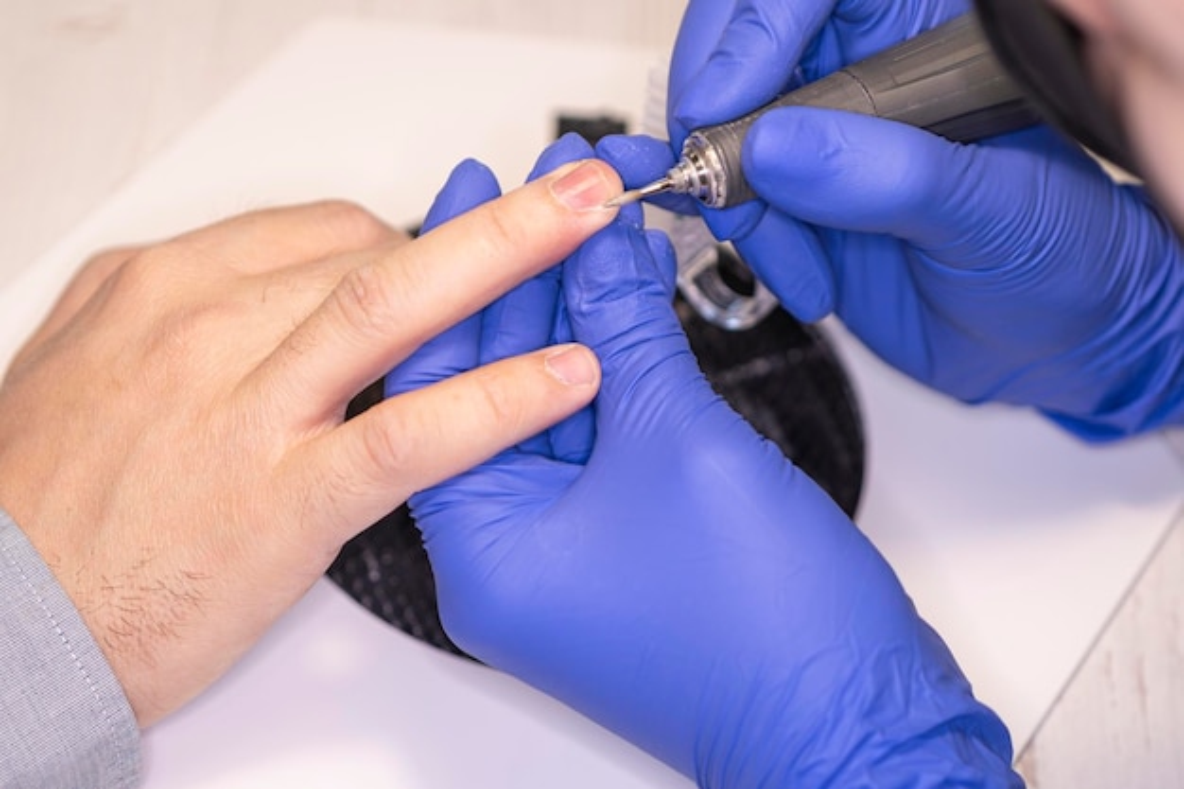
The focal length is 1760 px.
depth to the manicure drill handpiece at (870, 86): 0.42 meters.
